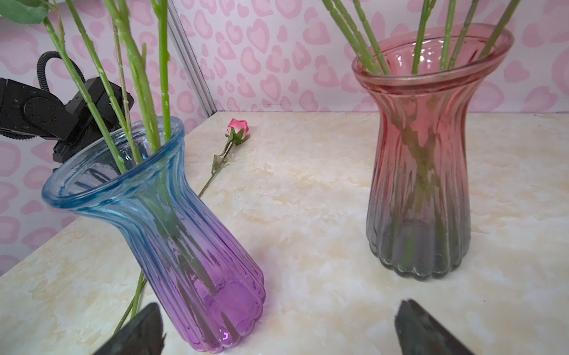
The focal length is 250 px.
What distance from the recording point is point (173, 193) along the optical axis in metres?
0.187

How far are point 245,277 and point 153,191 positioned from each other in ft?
0.454

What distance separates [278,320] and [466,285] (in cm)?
20.0

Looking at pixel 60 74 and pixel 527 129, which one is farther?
pixel 60 74

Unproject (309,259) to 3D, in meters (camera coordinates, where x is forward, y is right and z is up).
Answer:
(0.335, 0.033, -0.102)

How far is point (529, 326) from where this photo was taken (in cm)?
22.7

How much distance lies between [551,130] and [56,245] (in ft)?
3.000

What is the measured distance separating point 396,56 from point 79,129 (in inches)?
16.86

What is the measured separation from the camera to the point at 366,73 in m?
0.182

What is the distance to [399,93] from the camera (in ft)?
0.545

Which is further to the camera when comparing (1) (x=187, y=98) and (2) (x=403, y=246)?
(1) (x=187, y=98)

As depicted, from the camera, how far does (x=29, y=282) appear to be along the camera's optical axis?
447mm

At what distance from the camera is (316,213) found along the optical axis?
0.392 m

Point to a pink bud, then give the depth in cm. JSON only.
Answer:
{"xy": [237, 126], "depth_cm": 63.2}

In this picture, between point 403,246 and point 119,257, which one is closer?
point 403,246

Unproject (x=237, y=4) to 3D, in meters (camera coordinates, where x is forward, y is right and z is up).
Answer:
(0.634, -0.121, 0.415)

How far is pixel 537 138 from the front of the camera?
1.273 ft

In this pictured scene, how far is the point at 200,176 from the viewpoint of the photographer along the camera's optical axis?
56.9 centimetres

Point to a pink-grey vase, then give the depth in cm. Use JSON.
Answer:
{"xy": [423, 180], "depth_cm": 21.8}
